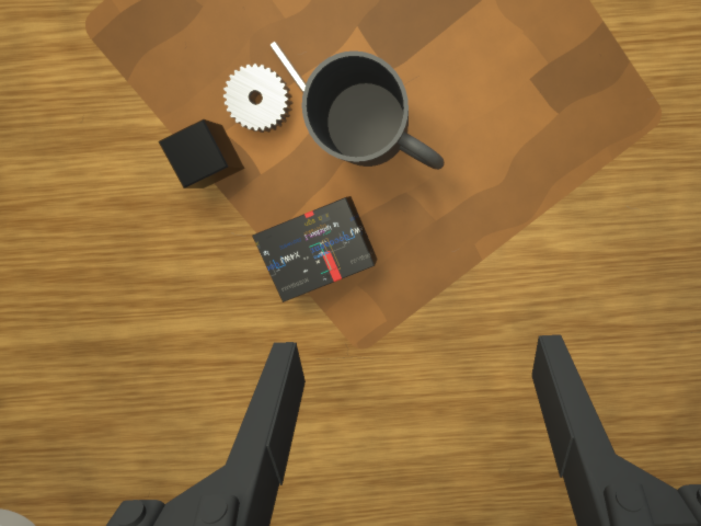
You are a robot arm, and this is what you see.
Q1. to reach the block at (202, 155) do the jaws go right? Reply YES or NO.
A1. NO

Q2. to reach the gear at (248, 93) do the jaws go right? Reply YES or NO.
A2. NO

Q3. to reach the driver bit at (288, 66) do the jaws go right? Reply YES or NO.
A3. NO

Q4. to reach the box at (315, 249) do the jaws go right? Reply YES or NO.
A4. NO

Q5. to reach the mug at (362, 112) do the jaws go right? Reply YES or NO.
A5. NO

Q6. to reach the spot at (53, 86) do the jaws go right? Reply YES or NO.
A6. NO

Q7. How far should I advance the hand so its fingertips are level with the box at (315, 249)? Tell me briefly.
A7. Close to 22.9 cm.

Q8. Work out how far the gripper fingertips are from the spot at (414, 193). Tell me briefly.
A8. About 29.7 cm.

